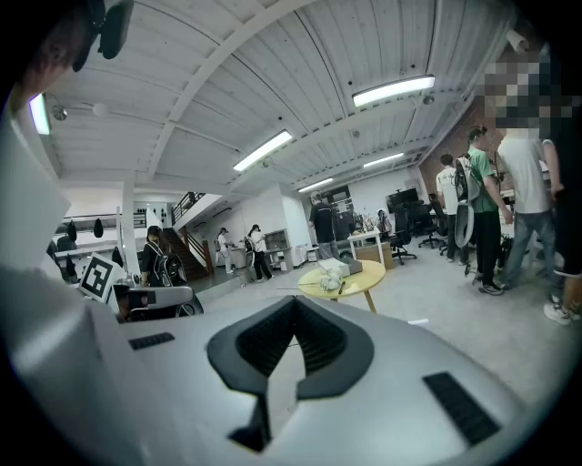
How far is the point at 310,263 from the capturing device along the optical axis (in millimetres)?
4490

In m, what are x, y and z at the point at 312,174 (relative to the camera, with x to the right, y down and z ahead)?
(0.592, -1.885, 4.459)

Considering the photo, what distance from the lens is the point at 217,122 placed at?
155.3 centimetres

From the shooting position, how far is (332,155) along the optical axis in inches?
133.65

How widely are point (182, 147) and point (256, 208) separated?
126.47 inches

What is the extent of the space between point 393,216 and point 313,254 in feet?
10.865

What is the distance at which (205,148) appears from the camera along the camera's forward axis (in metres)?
1.996

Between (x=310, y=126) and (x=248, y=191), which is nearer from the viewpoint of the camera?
(x=310, y=126)

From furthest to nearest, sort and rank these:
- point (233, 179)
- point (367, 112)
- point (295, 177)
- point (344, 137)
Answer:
1. point (295, 177)
2. point (233, 179)
3. point (344, 137)
4. point (367, 112)

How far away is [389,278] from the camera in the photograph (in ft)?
6.295

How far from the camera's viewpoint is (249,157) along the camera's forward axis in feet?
6.724

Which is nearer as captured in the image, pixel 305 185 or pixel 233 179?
pixel 233 179

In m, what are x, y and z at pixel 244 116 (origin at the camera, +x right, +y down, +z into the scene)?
(-0.753, -1.667, 1.617)

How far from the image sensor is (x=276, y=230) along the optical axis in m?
4.378

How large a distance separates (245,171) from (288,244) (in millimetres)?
2435

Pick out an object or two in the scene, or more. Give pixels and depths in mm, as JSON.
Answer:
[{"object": "table", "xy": [362, 282], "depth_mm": 677}]

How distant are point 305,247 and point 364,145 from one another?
357.9cm

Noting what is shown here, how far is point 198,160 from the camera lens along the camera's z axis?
87.86 inches
